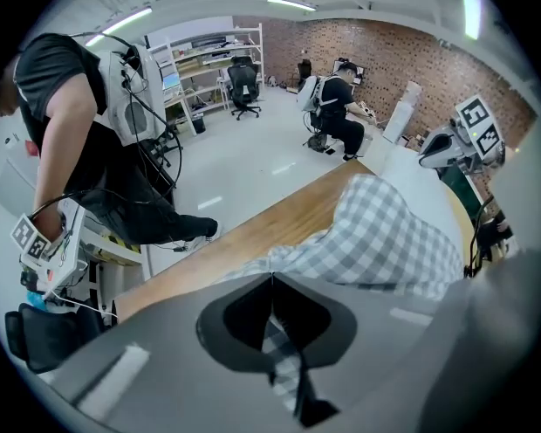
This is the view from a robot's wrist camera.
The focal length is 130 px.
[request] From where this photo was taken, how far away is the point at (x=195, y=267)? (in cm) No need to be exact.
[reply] Around 28 centimeters
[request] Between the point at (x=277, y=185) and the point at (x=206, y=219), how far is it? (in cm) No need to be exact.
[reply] Around 77 centimeters
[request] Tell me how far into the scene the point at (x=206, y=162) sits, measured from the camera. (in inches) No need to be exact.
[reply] Around 60 inches
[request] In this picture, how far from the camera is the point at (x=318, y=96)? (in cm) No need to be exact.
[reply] Around 99 centimeters
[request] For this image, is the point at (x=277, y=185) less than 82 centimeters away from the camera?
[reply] Nope
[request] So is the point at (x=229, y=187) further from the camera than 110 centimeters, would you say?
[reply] Yep
